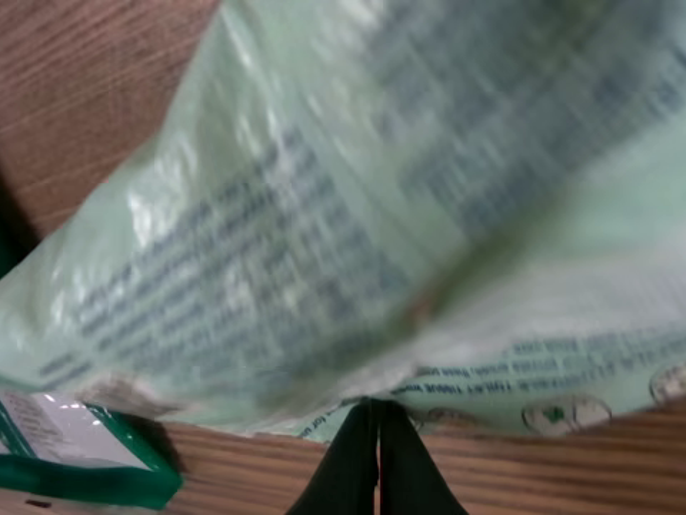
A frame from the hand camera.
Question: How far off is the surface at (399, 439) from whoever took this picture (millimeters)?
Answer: 75 millimetres

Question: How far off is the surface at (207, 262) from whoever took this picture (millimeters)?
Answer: 94 millimetres

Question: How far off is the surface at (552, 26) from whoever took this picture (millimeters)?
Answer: 60 millimetres

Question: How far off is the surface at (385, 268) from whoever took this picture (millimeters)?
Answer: 84 millimetres

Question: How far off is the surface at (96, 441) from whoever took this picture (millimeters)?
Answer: 164 millimetres

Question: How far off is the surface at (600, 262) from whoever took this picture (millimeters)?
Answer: 68 millimetres

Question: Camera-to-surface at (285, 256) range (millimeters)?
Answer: 89 millimetres

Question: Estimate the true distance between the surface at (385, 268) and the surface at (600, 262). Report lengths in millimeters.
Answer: 36 millimetres

